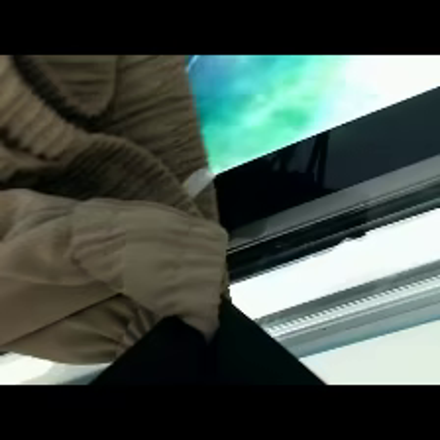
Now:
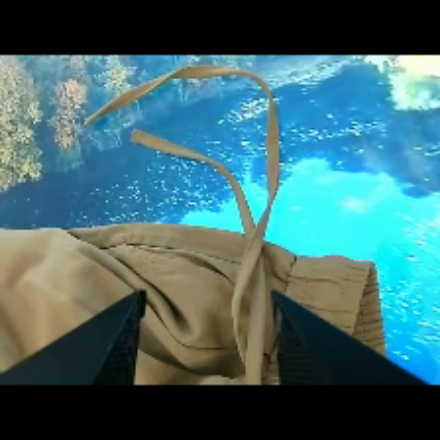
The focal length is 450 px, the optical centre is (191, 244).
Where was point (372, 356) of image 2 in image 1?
on the gripper
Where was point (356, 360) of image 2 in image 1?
on the gripper
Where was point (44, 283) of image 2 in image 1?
out of view
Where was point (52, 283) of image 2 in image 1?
out of view
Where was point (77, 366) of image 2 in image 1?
on the gripper
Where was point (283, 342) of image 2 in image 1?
on the gripper
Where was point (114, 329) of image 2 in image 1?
on the gripper
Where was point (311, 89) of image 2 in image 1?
out of view
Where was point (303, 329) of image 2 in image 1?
on the gripper
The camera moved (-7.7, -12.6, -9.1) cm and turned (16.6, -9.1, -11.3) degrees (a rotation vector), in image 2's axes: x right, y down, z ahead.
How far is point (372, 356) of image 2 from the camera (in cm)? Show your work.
Match in image 1: it moves with the camera, so can't triangulate
Depth by eye: about 11.4 cm
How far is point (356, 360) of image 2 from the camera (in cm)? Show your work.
Match in image 1: it moves with the camera, so can't triangulate
Depth by eye: about 11.1 cm
